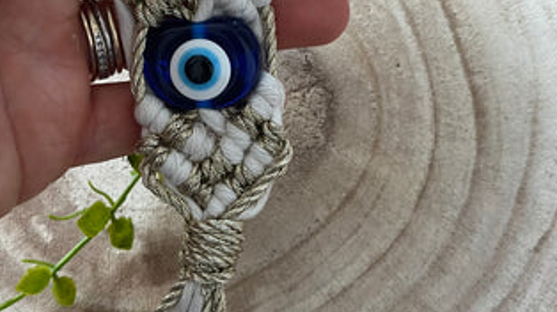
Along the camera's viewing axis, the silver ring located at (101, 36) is 364 mm out.
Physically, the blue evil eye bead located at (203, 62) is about 28 mm in length.
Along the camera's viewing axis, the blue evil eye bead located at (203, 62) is 348 mm out.
